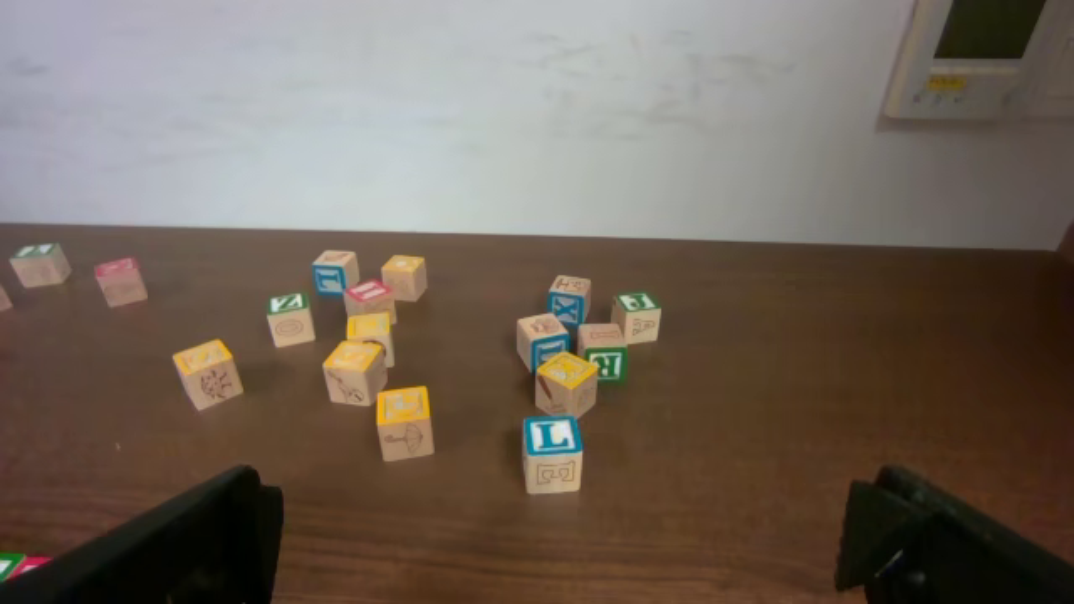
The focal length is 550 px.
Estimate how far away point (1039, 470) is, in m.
0.328
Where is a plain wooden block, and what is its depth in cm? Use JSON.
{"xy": [356, 371], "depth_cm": 36.3}
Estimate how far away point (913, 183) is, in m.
0.595
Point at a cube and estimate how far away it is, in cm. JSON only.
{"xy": [549, 433], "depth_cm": 31.0}
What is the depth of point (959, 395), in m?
0.391
